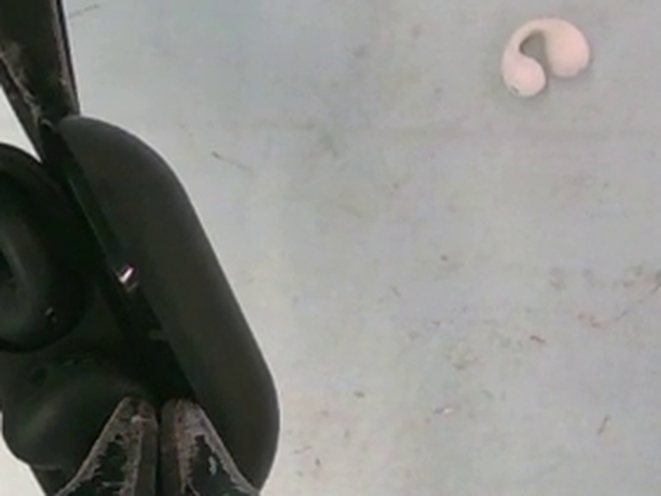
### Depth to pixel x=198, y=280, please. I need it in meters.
0.144

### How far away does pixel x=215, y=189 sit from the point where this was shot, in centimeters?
32.7

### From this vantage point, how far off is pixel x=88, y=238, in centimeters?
14.8

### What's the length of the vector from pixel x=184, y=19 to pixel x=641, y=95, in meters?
0.155

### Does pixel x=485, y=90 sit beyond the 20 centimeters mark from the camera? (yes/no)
Yes.

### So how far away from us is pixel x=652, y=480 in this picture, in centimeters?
36.2

